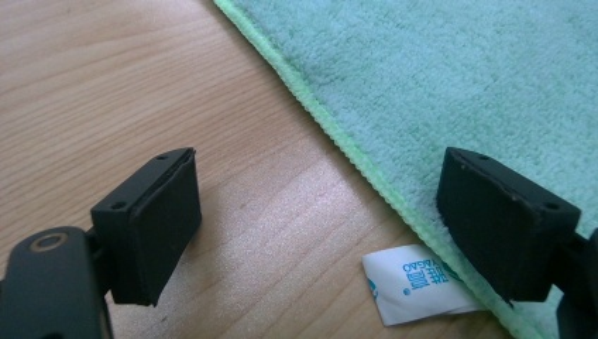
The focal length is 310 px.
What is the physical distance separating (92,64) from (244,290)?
11.6cm

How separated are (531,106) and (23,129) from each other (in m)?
0.187

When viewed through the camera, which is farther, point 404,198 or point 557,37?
point 557,37

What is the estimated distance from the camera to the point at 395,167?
9.4cm

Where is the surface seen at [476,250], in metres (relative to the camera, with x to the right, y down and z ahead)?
(0.044, 0.020, 0.075)

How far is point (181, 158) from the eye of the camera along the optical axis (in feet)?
0.267

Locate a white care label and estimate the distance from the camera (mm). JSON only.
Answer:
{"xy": [415, 283], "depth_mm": 88}

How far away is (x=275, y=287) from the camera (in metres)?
0.093

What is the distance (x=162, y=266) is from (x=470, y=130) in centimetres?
9.9

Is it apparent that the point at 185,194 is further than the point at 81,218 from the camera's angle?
No

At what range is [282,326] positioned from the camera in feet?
0.290

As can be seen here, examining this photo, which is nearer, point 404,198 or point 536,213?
point 536,213

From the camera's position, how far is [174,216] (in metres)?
0.074

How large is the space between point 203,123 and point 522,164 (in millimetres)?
110

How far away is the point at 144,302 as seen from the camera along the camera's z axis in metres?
0.064

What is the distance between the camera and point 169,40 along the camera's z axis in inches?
5.41

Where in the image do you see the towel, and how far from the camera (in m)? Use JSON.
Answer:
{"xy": [457, 64], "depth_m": 0.116}

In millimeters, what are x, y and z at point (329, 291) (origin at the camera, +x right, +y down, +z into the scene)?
(9, 37, 93)

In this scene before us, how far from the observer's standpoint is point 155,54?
13.4cm
